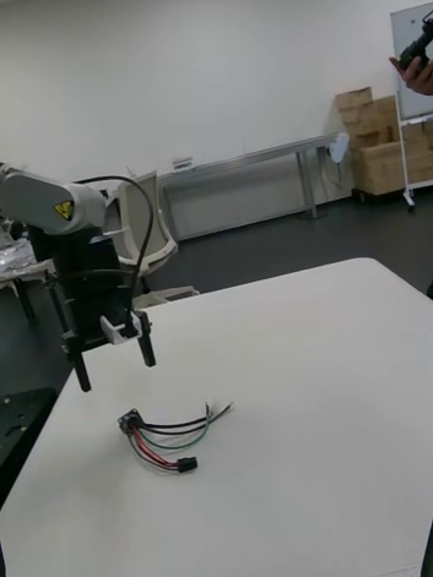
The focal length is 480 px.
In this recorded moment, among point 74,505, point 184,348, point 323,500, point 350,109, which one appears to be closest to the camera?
point 323,500

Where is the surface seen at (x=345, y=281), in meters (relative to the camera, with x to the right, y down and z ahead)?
(0.293, -0.017, 1.098)

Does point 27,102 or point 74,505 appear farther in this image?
point 27,102

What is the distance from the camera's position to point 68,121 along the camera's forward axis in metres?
4.742

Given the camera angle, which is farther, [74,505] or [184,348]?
[184,348]

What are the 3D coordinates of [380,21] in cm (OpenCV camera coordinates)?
(159.8, -260.2, 466.0)

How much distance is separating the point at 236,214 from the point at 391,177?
1.645 meters

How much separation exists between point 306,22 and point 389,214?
6.636 ft

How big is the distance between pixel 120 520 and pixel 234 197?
4829mm

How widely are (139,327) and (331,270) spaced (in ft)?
2.342

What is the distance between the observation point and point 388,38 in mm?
4709

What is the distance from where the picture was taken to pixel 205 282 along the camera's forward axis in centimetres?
392.5

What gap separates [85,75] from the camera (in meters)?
4.636

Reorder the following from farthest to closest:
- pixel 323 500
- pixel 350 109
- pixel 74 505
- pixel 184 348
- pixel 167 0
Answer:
pixel 350 109 → pixel 167 0 → pixel 184 348 → pixel 74 505 → pixel 323 500

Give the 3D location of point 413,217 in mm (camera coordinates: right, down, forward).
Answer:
(1763, -635, 4287)

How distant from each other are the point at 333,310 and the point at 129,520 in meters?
0.572

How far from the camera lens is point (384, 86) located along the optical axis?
4.854 metres

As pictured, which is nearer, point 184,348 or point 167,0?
point 184,348

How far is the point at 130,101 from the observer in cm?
472.5

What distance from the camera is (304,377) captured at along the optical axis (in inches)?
29.24

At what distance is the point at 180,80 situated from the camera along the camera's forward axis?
469.9cm

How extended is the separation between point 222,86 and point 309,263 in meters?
2.156

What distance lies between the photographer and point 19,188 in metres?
0.605
